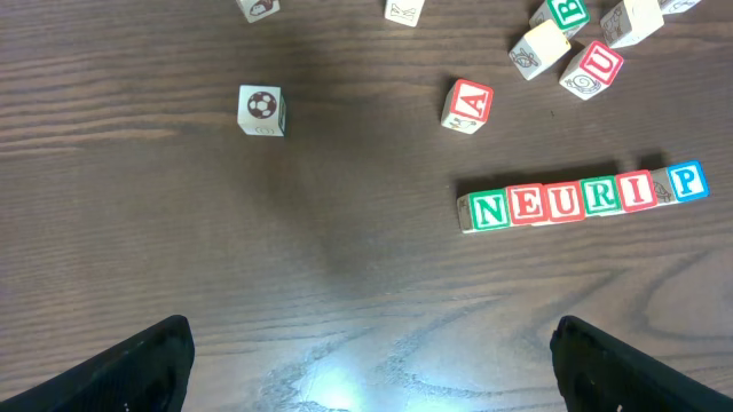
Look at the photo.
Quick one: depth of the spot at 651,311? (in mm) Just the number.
310
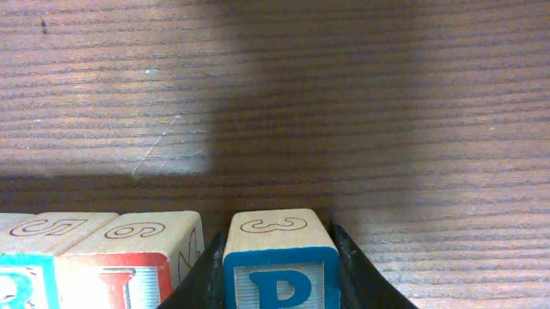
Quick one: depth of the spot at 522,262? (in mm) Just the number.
100
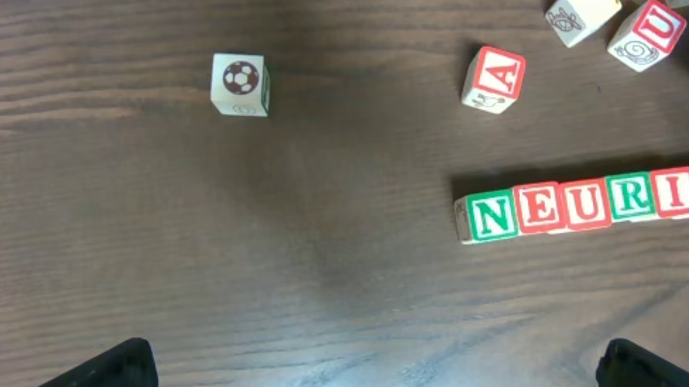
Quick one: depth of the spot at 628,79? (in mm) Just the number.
316
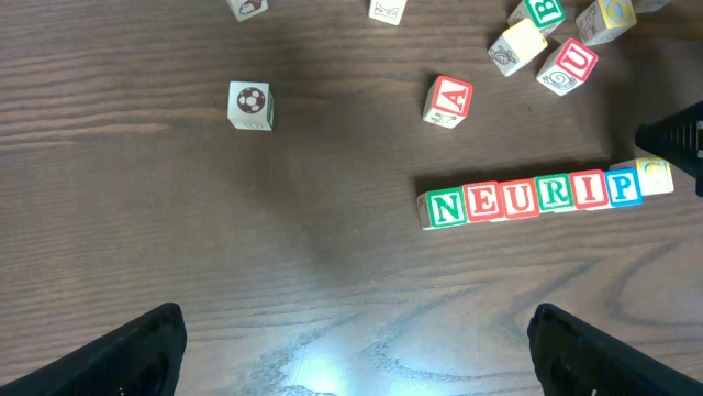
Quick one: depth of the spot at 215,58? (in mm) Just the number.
307
